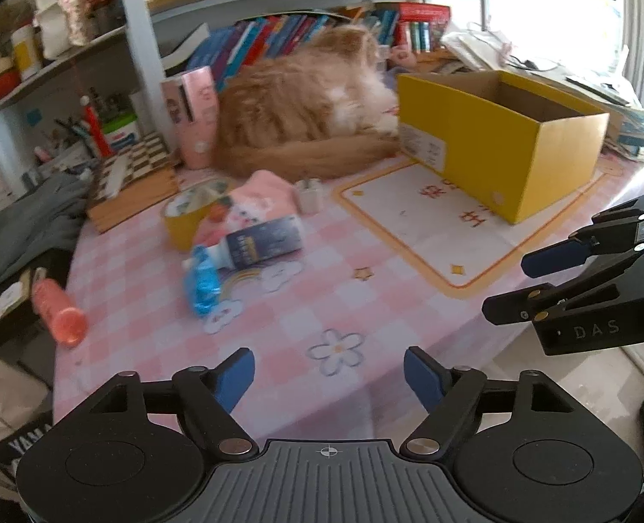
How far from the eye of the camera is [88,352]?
24.1 cm

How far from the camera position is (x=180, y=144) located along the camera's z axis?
46.3 centimetres

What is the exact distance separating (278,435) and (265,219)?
203 mm

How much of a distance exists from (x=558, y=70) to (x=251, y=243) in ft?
2.65

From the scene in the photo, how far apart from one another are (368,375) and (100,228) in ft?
1.38

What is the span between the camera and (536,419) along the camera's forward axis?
0.06 metres

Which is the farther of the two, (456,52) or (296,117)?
(456,52)

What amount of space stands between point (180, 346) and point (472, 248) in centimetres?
27.4

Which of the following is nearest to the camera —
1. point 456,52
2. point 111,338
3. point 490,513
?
point 490,513

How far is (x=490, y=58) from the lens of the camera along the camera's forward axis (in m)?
0.59

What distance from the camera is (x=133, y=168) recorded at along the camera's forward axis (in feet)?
1.43

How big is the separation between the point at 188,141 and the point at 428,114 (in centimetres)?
35.6

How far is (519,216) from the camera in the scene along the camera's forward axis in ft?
0.95

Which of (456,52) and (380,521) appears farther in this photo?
(456,52)

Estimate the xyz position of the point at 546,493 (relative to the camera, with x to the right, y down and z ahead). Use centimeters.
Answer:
(4.1, 4.2, 3.5)

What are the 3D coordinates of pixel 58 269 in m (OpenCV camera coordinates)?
(-0.377, 0.006, 0.343)

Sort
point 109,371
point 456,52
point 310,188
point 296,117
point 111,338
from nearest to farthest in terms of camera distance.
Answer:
point 109,371 < point 111,338 < point 310,188 < point 296,117 < point 456,52

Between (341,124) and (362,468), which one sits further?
(341,124)

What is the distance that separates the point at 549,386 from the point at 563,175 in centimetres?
33.7

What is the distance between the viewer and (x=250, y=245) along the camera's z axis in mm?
278

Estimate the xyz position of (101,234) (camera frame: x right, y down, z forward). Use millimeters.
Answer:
(-327, -44, 393)

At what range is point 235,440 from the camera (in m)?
0.06

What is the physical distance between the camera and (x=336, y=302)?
9.97 inches
